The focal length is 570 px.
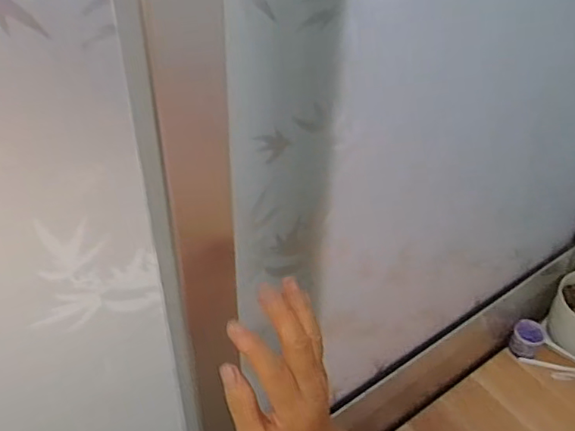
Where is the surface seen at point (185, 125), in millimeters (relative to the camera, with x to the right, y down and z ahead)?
(-59, -53, 343)

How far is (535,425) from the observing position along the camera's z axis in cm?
89.3

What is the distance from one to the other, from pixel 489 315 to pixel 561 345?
131 millimetres

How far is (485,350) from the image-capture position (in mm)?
970

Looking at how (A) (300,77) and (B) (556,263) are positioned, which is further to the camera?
(B) (556,263)

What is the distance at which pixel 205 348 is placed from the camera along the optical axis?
0.458 metres

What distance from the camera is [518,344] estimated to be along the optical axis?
3.244 ft

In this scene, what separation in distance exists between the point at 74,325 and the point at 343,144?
242 millimetres

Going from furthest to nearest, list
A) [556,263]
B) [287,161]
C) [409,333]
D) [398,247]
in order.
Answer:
[556,263]
[409,333]
[398,247]
[287,161]

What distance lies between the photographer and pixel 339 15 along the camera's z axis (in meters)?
0.370

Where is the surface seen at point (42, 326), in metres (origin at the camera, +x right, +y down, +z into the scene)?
(-0.171, 0.078, 0.409)

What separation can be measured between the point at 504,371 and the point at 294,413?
0.684 meters

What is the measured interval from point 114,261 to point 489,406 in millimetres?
732

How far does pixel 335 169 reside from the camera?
461 mm

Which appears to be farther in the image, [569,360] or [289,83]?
[569,360]

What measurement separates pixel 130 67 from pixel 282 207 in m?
0.162

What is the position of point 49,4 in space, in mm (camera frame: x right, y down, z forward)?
(-118, -105, 294)

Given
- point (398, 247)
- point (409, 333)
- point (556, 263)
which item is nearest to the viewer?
point (398, 247)

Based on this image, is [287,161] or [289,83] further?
[287,161]

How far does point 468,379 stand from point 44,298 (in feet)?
2.460

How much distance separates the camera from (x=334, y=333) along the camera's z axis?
1.949ft

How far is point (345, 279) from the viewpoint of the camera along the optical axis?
558 mm

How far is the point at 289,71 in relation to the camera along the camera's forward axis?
371mm
